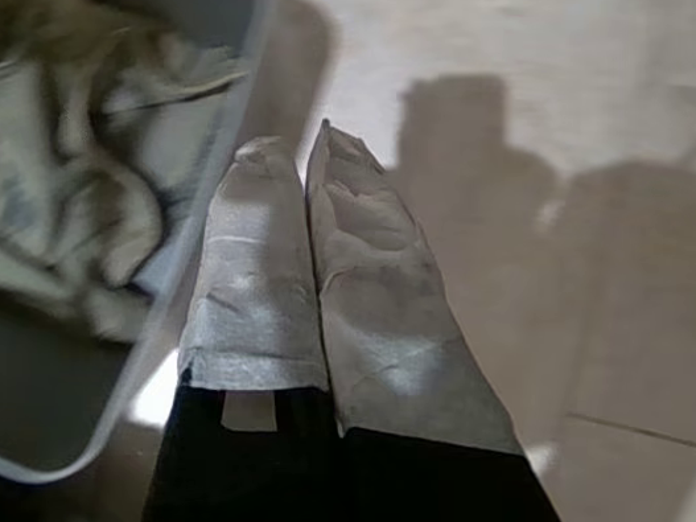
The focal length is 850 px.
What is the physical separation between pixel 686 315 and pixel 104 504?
1.432ft

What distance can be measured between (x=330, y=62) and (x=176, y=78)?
0.115 meters

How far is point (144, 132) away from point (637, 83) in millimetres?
344

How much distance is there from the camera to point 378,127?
619 mm

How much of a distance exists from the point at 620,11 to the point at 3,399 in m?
0.482

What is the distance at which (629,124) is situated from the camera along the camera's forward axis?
61.4cm

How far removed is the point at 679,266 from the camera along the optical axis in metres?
0.631

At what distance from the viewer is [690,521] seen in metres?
0.665

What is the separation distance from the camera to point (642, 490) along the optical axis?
2.161 ft

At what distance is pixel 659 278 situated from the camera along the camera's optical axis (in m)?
0.631

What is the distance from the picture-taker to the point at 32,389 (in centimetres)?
45.5

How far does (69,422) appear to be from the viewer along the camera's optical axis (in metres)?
0.433

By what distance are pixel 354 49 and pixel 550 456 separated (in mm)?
330

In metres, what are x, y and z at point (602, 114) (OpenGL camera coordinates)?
(0.173, 0.103, -0.614)

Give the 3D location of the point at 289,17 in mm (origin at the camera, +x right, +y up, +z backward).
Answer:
(-44, 177, -611)

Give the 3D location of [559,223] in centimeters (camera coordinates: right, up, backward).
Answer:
(14.6, 2.7, -63.0)

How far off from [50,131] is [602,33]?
0.387m

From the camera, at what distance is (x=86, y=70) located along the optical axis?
0.538 metres
